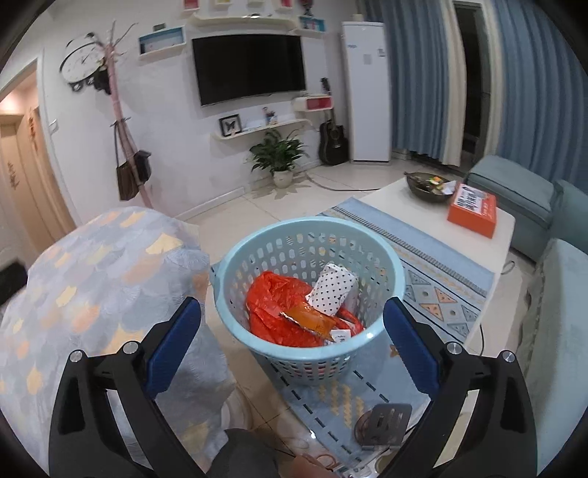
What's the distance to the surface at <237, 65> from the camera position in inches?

Around 55.1 inches

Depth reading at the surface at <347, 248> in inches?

Around 15.5 inches

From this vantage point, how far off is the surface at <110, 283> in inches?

Around 8.2 inches

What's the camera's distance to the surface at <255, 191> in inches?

Around 82.5 inches

